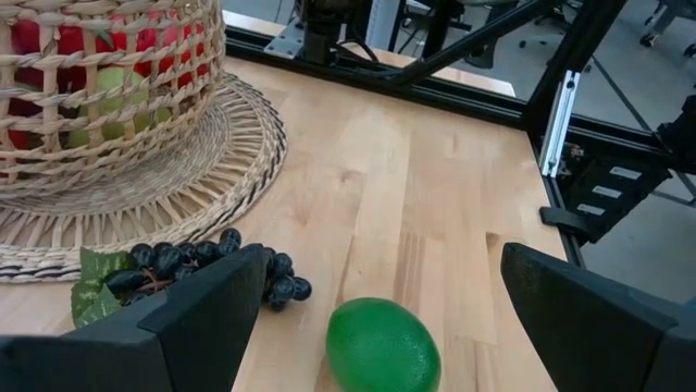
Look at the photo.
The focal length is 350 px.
[request] which way should the gripper go, right or left, to give the basket at x=112, y=63 more room?
[reply] right
[request] in this photo, which way does the large green lime-like fruit at x=383, y=355 have to slide to end up at the basket at x=112, y=63: right or left?
[reply] left
[request] Is the green leaf at x=104, y=305 farther right than the robot hand?
[reply] no
[request] To drag the green leaf at x=104, y=305 across to the basket at x=112, y=63, does it go up or down in the image?
[reply] up
[request] Considering only vertical motion in the image, which direction moves the gripper away from the large green lime-like fruit at x=383, y=355?
[reply] up
